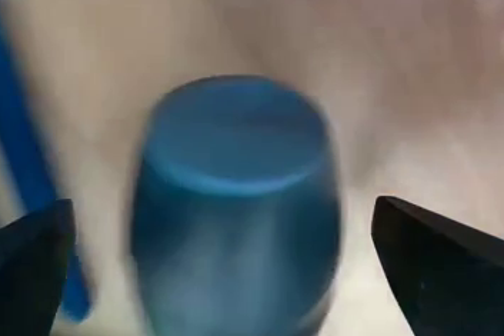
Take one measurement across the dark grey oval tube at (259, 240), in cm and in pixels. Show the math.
Real span ≈ 4.7 cm
Endpoints: (132, 240), (339, 240)
Span in pixels = 339 - 132 = 207 px
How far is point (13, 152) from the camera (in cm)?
11.5
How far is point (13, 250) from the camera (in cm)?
7.8
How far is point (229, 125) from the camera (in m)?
0.097
